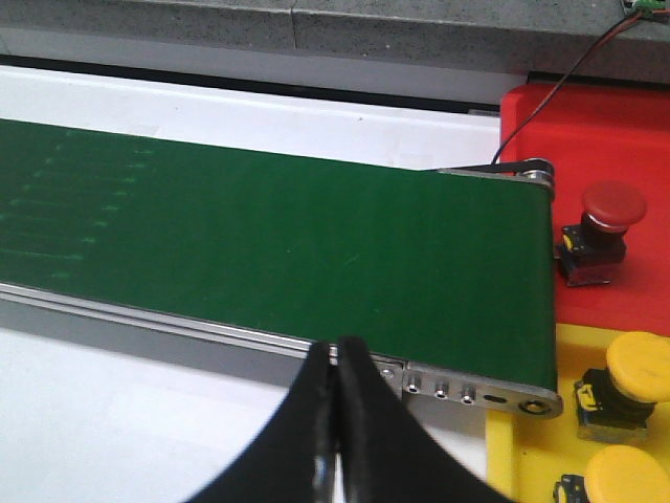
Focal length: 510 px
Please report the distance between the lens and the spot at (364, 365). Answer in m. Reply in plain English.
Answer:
The distance from the camera to the spot at (364, 365) is 0.099 meters.
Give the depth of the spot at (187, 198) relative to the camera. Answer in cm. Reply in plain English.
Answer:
The spot at (187, 198) lies at roughly 36.3 centimeters from the camera.
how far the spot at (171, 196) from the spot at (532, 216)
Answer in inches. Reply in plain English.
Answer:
A straight line from the spot at (171, 196) to the spot at (532, 216) would be 9.7 inches long.
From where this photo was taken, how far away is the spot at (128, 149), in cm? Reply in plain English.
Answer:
The spot at (128, 149) lies at roughly 40.0 centimeters from the camera.
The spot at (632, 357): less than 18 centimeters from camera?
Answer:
no
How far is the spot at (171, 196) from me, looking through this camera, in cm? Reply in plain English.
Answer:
In this image, the depth of the spot at (171, 196) is roughly 36.5 centimeters.
